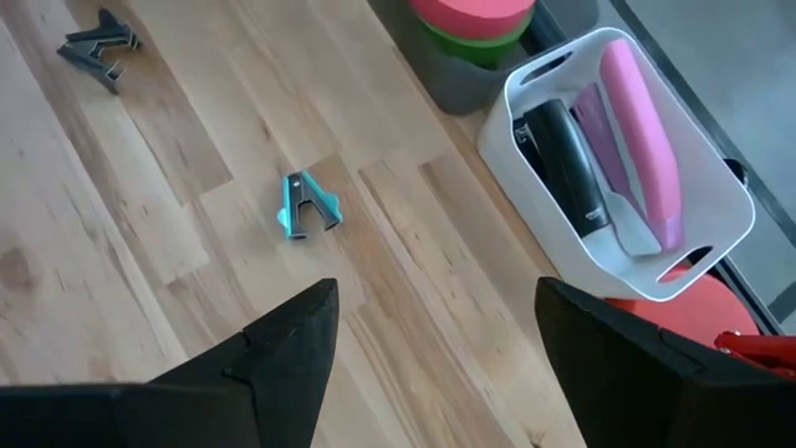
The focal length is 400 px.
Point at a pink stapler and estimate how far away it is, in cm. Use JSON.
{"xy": [641, 138], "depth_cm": 31.6}
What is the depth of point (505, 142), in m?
0.315
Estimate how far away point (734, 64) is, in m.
1.675
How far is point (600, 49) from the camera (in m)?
0.329
